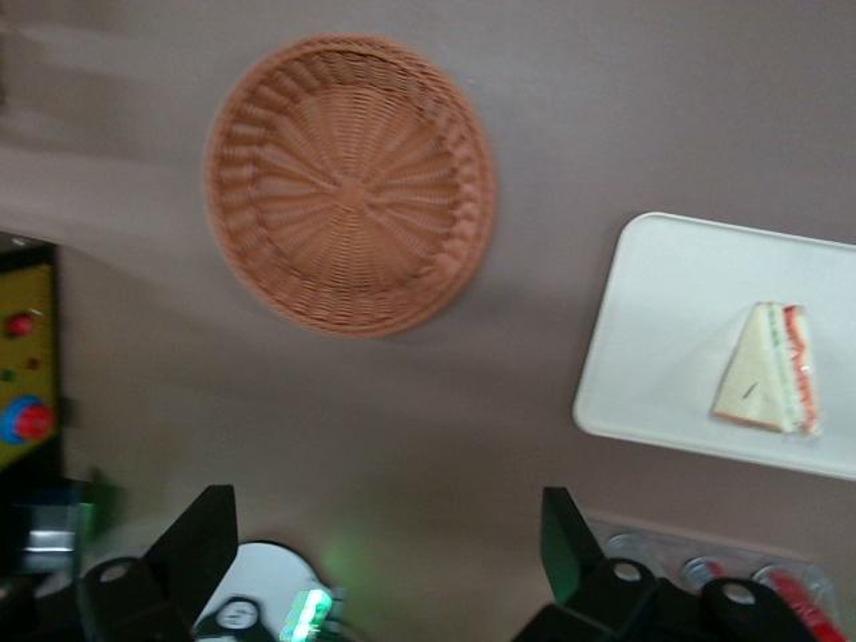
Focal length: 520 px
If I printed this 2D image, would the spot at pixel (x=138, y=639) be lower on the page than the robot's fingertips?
Yes.
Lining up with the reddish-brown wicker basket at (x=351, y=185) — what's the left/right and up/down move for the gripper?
7.1 cm to the left, 13.7 cm up.
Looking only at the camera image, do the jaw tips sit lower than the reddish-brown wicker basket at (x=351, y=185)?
Yes.
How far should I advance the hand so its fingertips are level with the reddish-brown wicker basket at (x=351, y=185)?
About 41.4 cm.
